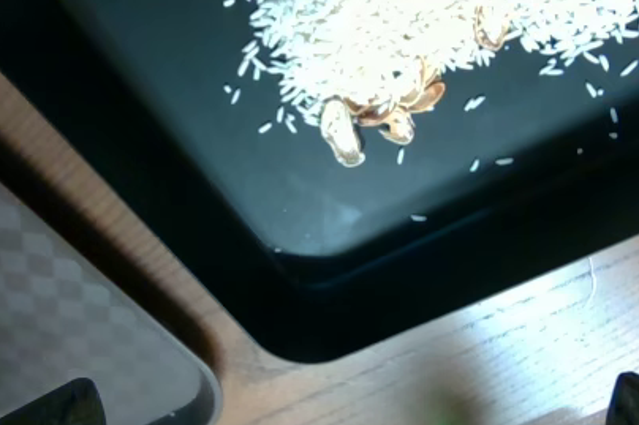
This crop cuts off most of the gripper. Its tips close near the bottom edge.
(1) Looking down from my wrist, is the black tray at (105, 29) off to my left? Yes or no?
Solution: Yes
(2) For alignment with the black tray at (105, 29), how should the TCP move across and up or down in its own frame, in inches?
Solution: 3.4 left; 2.5 up
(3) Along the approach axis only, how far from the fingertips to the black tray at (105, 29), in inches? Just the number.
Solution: 4.9
